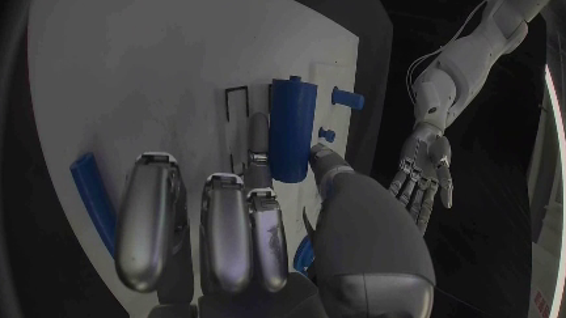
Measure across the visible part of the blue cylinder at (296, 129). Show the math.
True size ≈ 2.9 cm
Endpoints: (270, 128), (311, 131)
Size in the image = √((311 − 270)² + (131 − 128)²) = 41 px
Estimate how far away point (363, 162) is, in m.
0.520
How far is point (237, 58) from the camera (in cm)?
11.9
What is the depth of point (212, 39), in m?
0.100
